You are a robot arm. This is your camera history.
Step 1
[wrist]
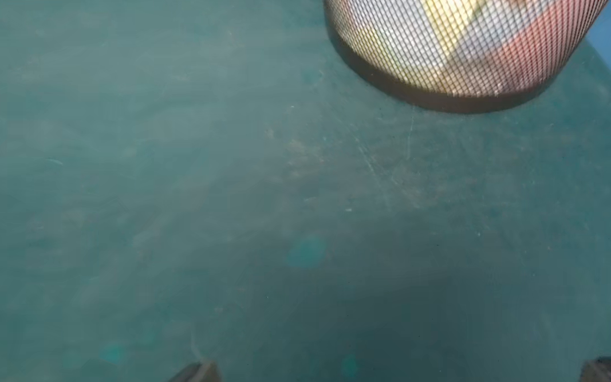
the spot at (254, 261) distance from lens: 201 millimetres
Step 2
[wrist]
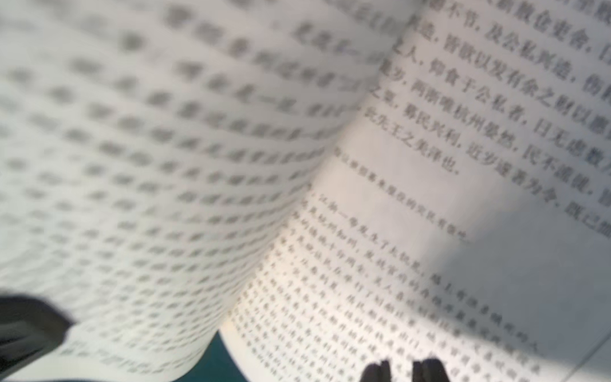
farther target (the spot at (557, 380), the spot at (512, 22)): The spot at (557, 380)
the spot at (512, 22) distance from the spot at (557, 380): 87 millimetres
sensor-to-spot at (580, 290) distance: 83 millimetres
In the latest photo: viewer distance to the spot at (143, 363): 128 millimetres
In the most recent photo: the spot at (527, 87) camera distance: 75 millimetres
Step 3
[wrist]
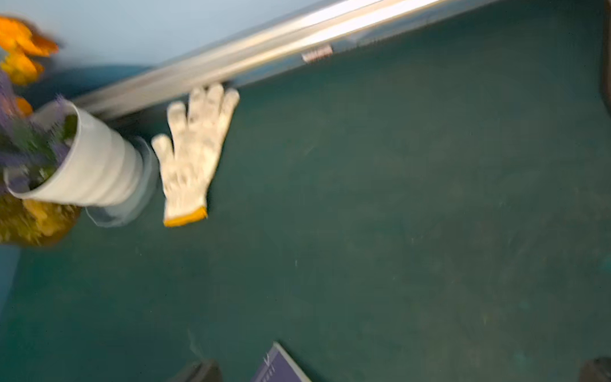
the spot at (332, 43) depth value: 536 millimetres
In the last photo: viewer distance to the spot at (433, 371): 361 millimetres
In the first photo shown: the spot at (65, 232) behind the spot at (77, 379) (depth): 35 millimetres
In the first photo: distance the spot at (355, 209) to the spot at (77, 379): 135 millimetres
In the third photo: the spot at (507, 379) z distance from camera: 324 millimetres
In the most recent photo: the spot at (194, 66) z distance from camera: 587 millimetres
